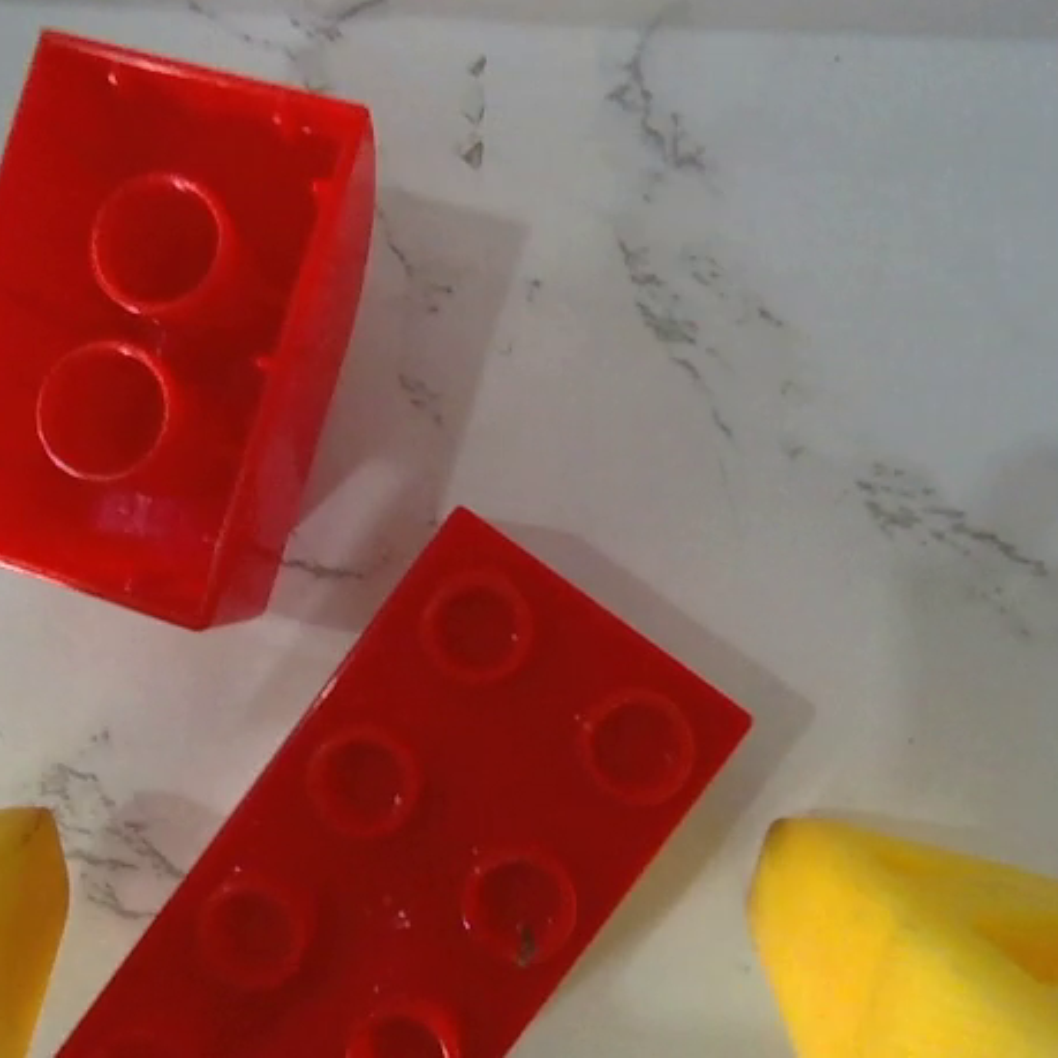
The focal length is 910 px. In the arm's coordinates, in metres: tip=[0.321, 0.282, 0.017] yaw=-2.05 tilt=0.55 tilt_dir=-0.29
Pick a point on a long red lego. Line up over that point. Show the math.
Long red lego: at (434, 828)
Spot straight below the gripper: (415, 862)
Gap right in the image ≈ 0.004 m
Gap up in the image ≈ 0.008 m
Image right, in the arm's axes = (cos(yaw), sin(yaw)) = (cos(-2.05), sin(-2.05)) = (-0.461, -0.887)
Image up, in the arm's axes = (-sin(yaw), cos(yaw)) = (0.887, -0.461)
Move = gap right · image right + gap up · image up = 0.004 · (-0.461, -0.887) + 0.008 · (0.887, -0.461) = (0.005, -0.007) m
Goal = tip + move = (0.321, 0.282) + (0.005, -0.007) = (0.326, 0.275) m
Length of the move = √(0.005² + (-0.007)²) = 0.009 m
Lined up already (within 0.02 m)? 0.009 < 0.02, so yes
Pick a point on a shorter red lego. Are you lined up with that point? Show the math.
Shorter red lego: at (148, 321)
Spot straight below the gripper: (415, 862)
Gap right in the image ≈ -0.022 m
Gap up in the image ≈ 0.052 m
Image right, in the arm's axes = (cos(yaw), sin(yaw)) = (cos(-2.05), sin(-2.05)) = (-0.461, -0.887)
Image up, in the arm's axes = (-sin(yaw), cos(yaw)) = (0.887, -0.461)
Move = gap right · image right + gap up · image up = -0.022 · (-0.461, -0.887) + 0.052 · (0.887, -0.461) = (0.056, -0.004) m
Goal = tip + move = (0.321, 0.282) + (0.056, -0.004) = (0.377, 0.278) m
Length of the move = √(0.056² + (-0.004)²) = 0.056 m
Lined up (within 0.02 m)? 0.056 ≥ 0.02, so no
